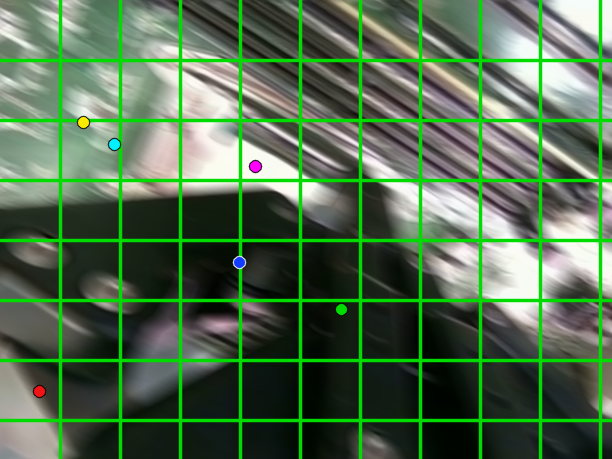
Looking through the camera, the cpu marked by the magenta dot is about 17.2cm away.
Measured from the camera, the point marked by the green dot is 8.8cm away.
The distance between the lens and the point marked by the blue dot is 10.8cm.
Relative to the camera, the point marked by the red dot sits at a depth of 6.9cm.
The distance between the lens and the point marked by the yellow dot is 18.1cm.
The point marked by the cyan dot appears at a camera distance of 18.4cm.
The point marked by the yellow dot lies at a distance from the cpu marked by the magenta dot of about 6.4cm.
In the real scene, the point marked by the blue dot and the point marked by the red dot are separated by 4.7cm, point to point.
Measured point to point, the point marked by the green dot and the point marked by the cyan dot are 12.9cm apart.
